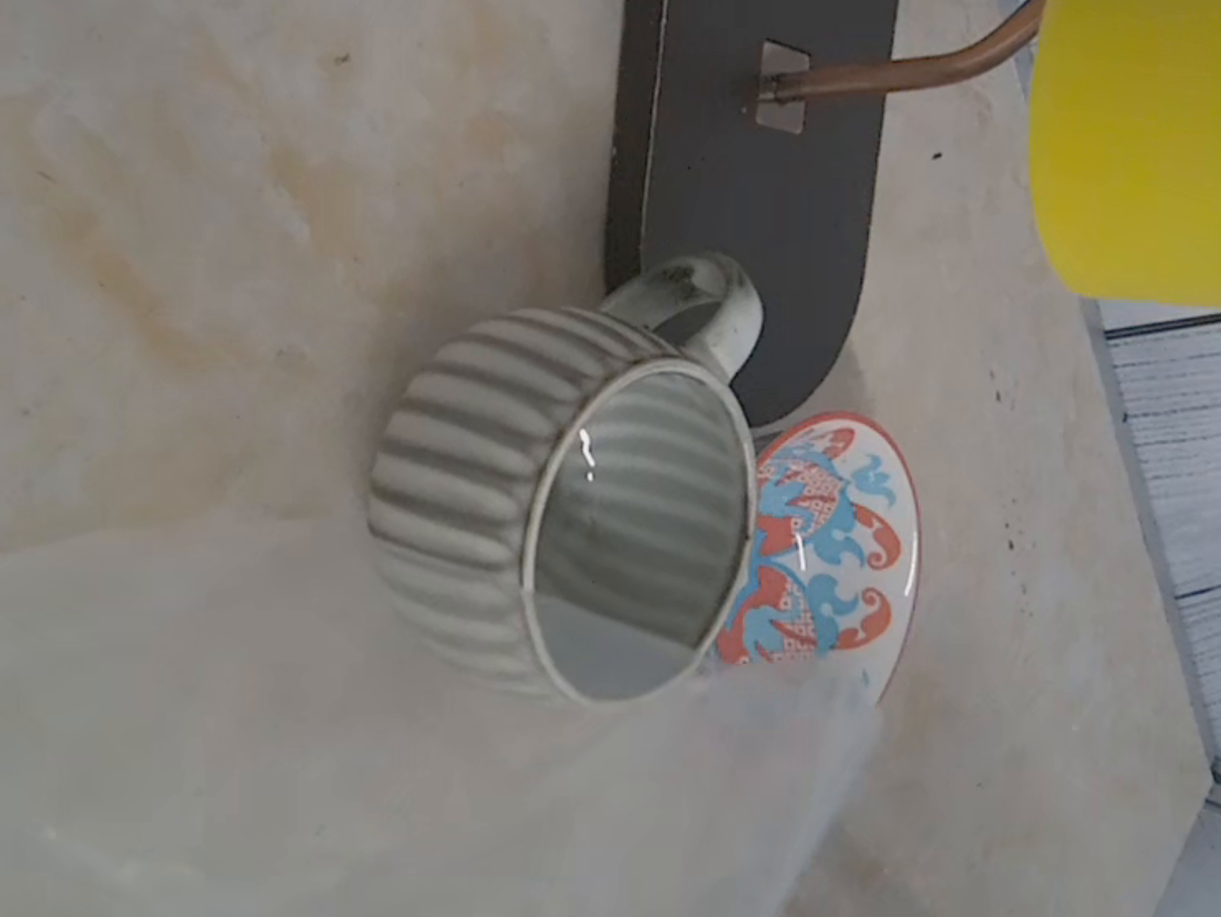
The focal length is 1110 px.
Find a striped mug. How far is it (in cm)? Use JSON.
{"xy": [616, 585], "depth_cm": 30.4}
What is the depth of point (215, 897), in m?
0.303
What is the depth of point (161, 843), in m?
0.289
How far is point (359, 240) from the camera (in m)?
0.301
